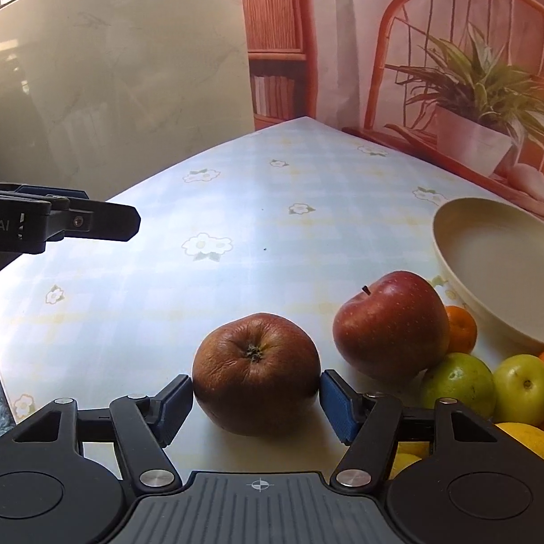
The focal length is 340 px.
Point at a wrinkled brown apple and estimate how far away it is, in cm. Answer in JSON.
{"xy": [256, 369], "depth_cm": 12.4}
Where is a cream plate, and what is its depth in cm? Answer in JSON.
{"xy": [513, 275], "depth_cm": 24.0}
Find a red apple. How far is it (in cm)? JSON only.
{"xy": [392, 324], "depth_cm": 15.6}
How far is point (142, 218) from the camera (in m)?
0.339
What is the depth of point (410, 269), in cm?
25.9
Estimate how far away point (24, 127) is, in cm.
74.4
